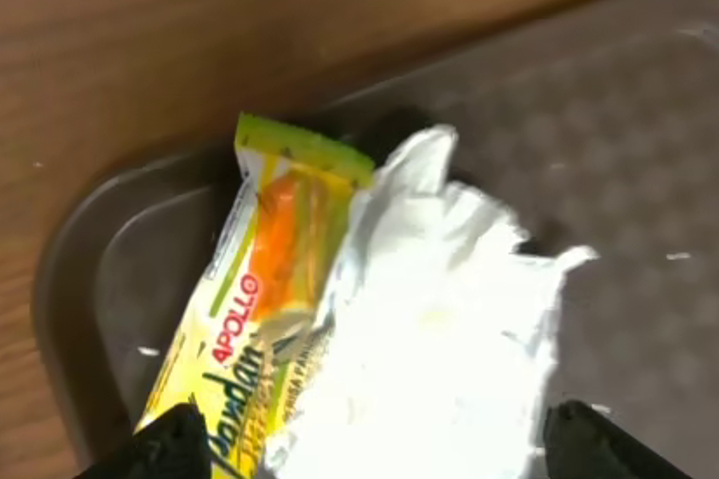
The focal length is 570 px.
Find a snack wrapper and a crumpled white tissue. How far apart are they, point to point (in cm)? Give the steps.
Snack wrapper: pixel (256, 310), depth ≈ 19.3 cm
Crumpled white tissue: pixel (422, 354), depth ≈ 19.3 cm
Difference across the image ≈ 5.8 cm
Depth difference = 19.3 - 19.3 = 0.0 cm
Total distance = sqrt(difference across the image^2 + depth difference^2) = sqrt(5.8^2 + 0.0^2) = 5.8 cm
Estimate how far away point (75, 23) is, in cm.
21.6
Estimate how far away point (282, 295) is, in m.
0.193
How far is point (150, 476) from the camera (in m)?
0.077
